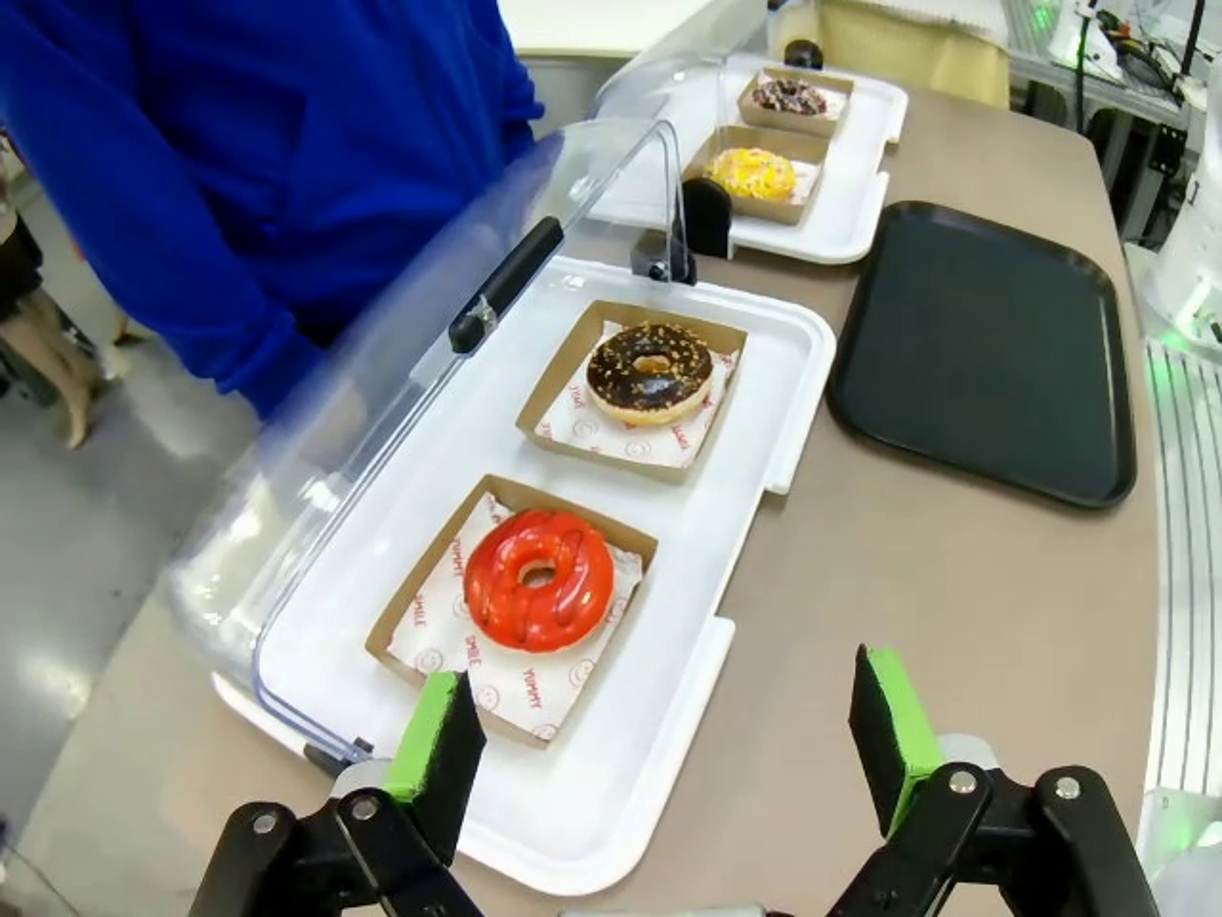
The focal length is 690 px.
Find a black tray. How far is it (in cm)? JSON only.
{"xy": [982, 352], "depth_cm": 53.2}
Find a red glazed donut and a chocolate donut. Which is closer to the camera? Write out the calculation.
Red glazed donut: pixel (524, 616), depth ≈ 38.9 cm
Chocolate donut: pixel (646, 373), depth ≈ 50.1 cm
Compare the depths: 38.9 < 50.1
Answer: red glazed donut
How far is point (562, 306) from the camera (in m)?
0.598
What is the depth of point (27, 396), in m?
2.126
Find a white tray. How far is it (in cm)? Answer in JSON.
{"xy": [562, 816], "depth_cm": 34.8}
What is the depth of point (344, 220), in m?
0.531
